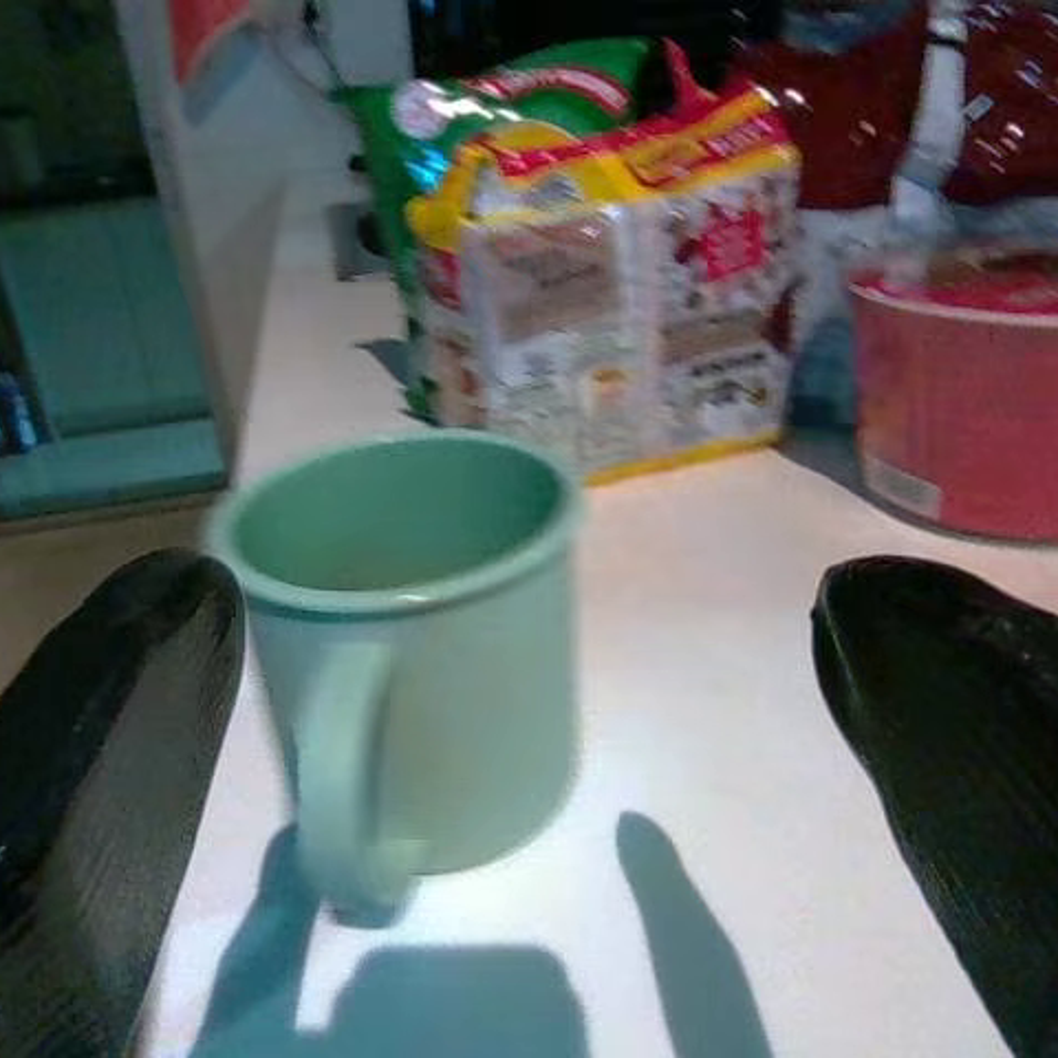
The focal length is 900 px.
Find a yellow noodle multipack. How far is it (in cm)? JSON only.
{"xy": [616, 274], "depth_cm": 32.0}
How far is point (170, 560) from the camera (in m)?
0.09
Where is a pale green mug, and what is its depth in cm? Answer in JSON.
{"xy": [406, 640], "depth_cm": 16.6}
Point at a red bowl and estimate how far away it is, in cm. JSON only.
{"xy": [1012, 397], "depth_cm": 26.8}
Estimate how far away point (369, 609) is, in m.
0.16
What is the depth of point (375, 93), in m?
0.39
